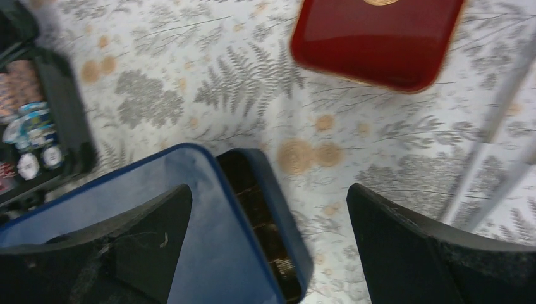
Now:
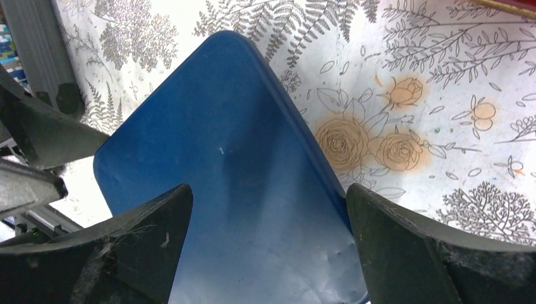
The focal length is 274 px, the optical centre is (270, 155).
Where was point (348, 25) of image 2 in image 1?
[290, 91]
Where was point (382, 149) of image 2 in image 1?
[318, 155]
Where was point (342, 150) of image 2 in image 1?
[296, 160]
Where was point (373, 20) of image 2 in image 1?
[303, 88]
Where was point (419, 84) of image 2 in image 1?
[330, 118]
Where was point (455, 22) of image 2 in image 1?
[341, 87]
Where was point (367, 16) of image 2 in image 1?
[299, 86]
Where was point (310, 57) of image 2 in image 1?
[271, 109]
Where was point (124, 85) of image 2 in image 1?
[136, 139]
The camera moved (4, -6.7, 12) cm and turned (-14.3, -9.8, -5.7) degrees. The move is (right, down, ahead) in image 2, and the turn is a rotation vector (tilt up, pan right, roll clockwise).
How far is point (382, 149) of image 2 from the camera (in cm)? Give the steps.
In image 1: (318, 155)
Lens distortion: small
Without the rotation = (318, 155) rotated by (14.3, 9.8, 5.7) degrees = (374, 91)
Shift in y = 91 − 149 = -58 px
Pixels from centre = 91 − 155 = -64 px
Depth = (focal length × move down − pixels from centre × move ahead) / shift = (274 × (-6.7) − (-64) × 12) / (-58) = (-1835.8 − (-768)) / (-58) = -1067.8 / (-58) = 18.4 cm
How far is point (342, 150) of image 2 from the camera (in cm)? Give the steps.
In image 1: (296, 160)
Lens distortion: small
Without the rotation = (296, 160) rotated by (14.3, 9.8, 5.7) degrees = (349, 95)
Shift in y = 95 − 150 = -55 px
Pixels from centre = 95 − 155 = -60 px
Depth = (focal length × move down − pixels from centre × move ahead) / shift = (274 × (-6.7) − (-60) × 12) / (-55) = (-1835.8 − (-720)) / (-55) = -1115.8 / (-55) = 20.3 cm
